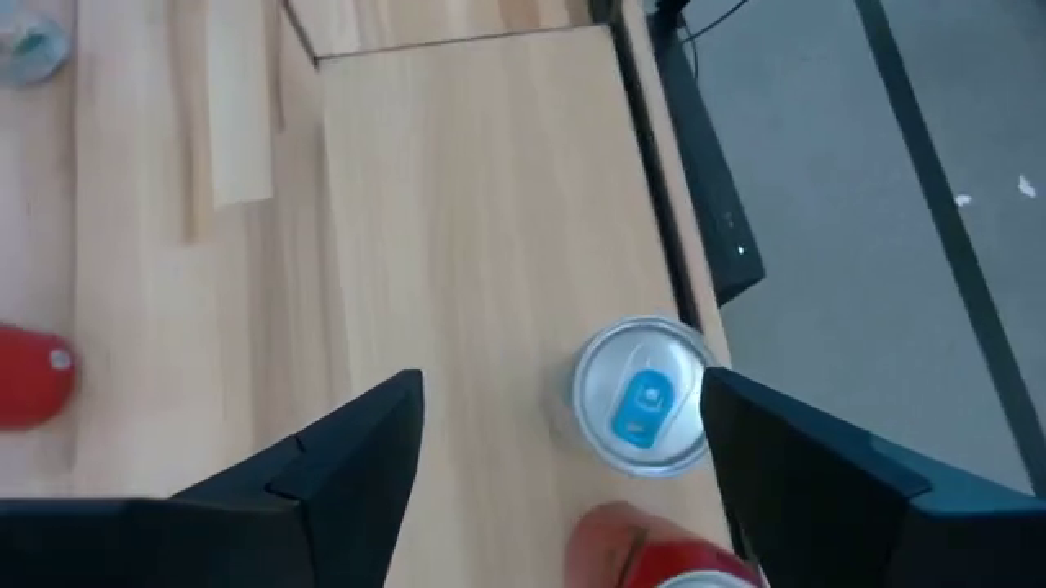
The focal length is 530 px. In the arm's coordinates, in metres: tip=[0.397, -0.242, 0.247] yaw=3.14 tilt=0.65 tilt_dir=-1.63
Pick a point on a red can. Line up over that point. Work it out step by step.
Red can: at (633, 549)
Spot straight below the gripper: (523, 429)
Offset right in the image ≈ 0.036 m
Offset up in the image ≈ -0.048 m
Image right, in the arm's axes = (cos(yaw), sin(yaw)) = (cos(3.14), sin(3.14)) = (-1.000, 0.002)
Image up, in the arm's axes = (-sin(yaw), cos(yaw)) = (-0.002, -1.000)
Move = offset right · image right + offset up · image up = 0.036 · (-1.000, 0.002) + (-0.048) · (-0.002, -1.000) = (-0.036, 0.048) m
New position = tip + move = (0.397, -0.242) + (-0.036, 0.048) = (0.361, -0.194) m
Distance to move = √((-0.036)² + 0.048²) = 0.060 m
Lined up already (within 0.02 m)? 0.060 ≥ 0.02, so no
